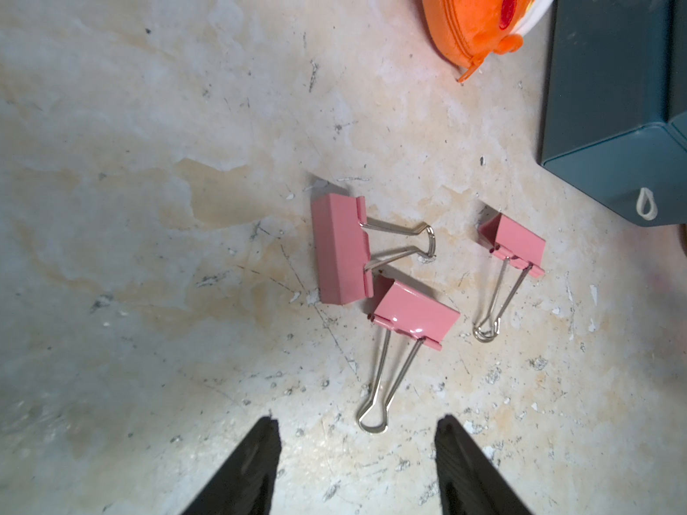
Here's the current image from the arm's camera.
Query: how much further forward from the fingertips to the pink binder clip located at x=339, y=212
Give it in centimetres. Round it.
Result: 8 cm
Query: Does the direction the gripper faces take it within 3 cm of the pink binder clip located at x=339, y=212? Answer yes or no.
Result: no
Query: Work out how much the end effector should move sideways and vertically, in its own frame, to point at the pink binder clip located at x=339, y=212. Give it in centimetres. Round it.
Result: 1 cm to the left; 4 cm up
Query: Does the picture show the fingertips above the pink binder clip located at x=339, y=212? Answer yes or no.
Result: no
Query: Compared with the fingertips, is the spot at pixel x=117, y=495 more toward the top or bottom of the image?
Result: bottom
